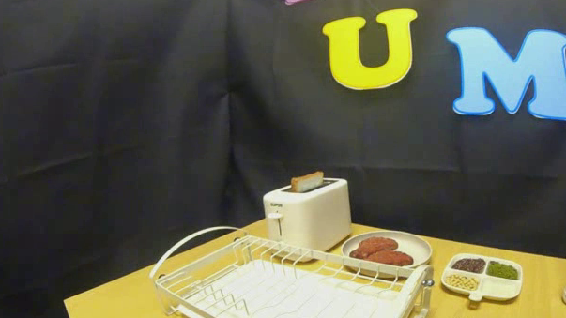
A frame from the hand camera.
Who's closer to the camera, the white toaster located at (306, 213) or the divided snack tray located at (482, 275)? the divided snack tray
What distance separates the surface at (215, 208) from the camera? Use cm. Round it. 112 cm
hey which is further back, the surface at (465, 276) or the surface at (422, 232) the surface at (422, 232)
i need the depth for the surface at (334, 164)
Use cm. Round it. 94 cm
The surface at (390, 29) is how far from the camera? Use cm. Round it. 79 cm
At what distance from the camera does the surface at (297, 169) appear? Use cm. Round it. 103 cm
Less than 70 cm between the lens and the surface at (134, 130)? no
